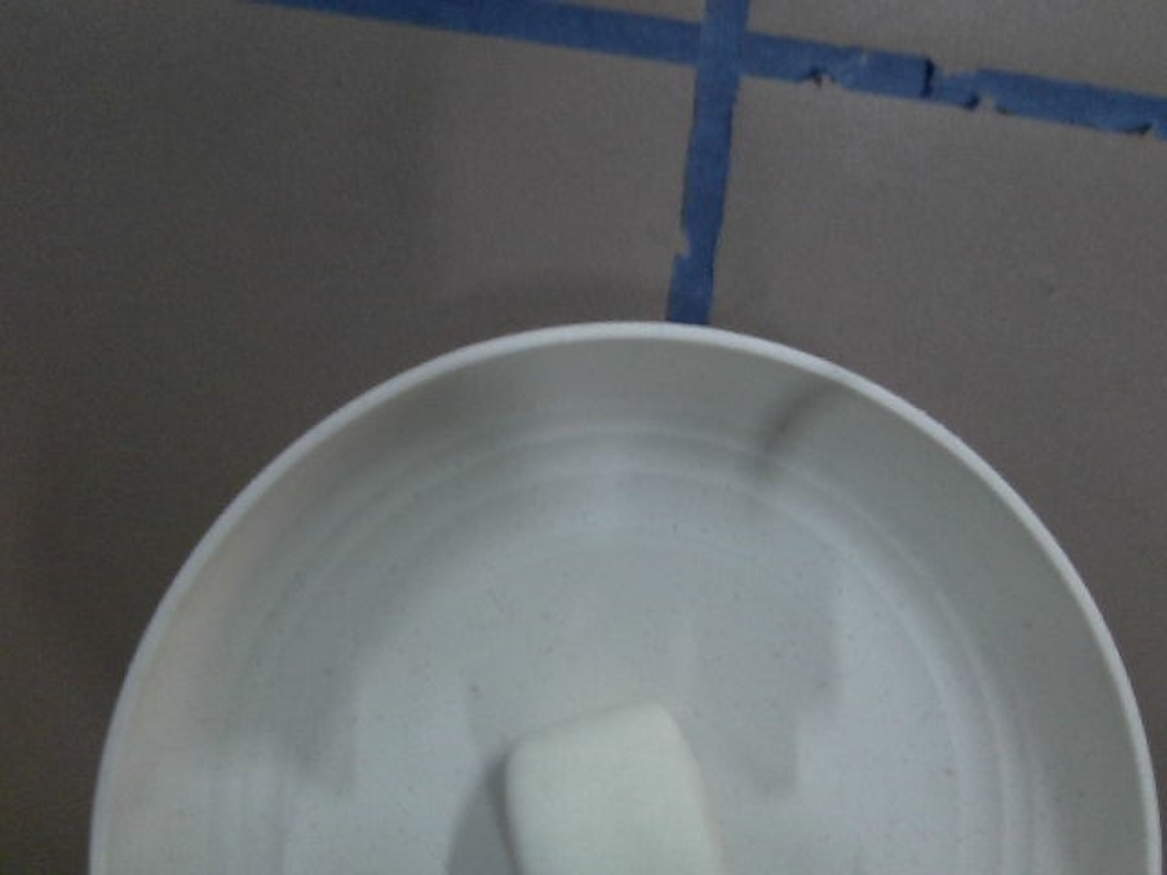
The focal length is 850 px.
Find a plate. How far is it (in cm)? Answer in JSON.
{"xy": [560, 524], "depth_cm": 18.6}
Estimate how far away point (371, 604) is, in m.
0.182
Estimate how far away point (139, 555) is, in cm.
18.7
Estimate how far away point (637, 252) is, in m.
0.192
